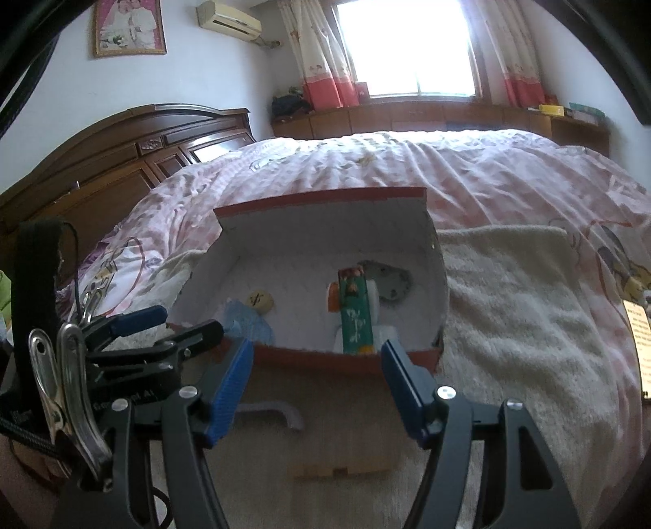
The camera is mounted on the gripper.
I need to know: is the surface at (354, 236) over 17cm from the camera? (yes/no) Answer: yes
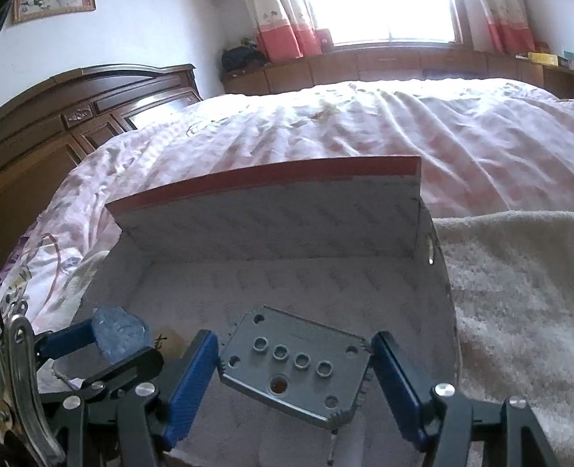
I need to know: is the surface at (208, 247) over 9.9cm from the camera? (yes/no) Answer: yes
